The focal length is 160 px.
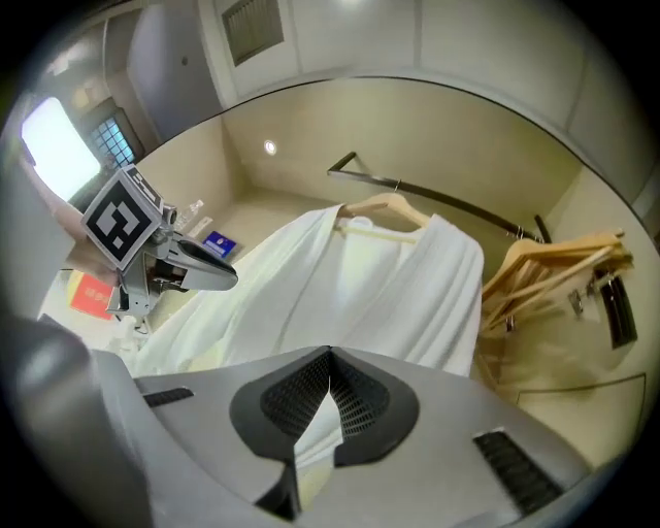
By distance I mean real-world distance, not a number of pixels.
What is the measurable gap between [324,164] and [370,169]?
232 mm

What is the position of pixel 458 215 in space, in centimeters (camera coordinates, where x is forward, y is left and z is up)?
(54.1, -53.7, 21.7)

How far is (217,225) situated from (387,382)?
1161mm

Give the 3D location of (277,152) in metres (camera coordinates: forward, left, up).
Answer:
(0.718, 0.291, 0.620)

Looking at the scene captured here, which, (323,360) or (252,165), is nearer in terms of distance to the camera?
(323,360)

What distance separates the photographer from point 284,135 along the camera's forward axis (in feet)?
2.034

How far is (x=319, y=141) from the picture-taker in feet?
1.924

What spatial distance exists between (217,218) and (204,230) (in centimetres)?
22.5

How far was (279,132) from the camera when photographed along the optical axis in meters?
0.611

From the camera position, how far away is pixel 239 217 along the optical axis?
0.877m

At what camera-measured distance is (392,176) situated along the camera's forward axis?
575mm

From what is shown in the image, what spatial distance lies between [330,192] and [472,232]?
0.731 metres

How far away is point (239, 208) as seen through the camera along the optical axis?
36.51 inches

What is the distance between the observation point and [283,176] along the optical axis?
0.858 meters

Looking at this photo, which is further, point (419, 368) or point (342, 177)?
point (342, 177)

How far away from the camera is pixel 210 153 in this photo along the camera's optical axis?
2.294 feet

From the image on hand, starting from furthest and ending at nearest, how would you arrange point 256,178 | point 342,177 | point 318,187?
1. point 256,178
2. point 318,187
3. point 342,177

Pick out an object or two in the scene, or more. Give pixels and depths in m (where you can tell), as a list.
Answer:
- hanger (388, 206)
- robe (381, 288)
- rail (453, 201): 0.365 m
